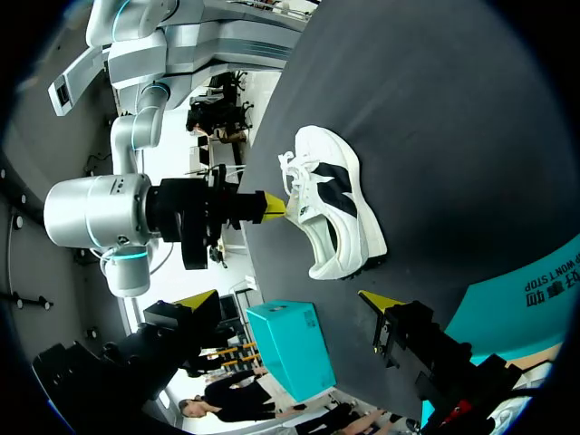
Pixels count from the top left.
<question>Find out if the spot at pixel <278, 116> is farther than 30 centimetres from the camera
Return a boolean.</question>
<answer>True</answer>
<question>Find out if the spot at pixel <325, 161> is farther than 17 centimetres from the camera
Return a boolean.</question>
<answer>True</answer>
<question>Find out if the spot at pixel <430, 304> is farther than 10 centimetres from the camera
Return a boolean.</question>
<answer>True</answer>
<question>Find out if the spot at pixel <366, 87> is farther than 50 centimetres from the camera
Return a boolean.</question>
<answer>False</answer>
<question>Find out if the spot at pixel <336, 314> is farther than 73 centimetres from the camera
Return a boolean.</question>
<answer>False</answer>
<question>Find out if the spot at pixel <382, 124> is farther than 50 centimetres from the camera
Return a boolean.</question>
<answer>False</answer>
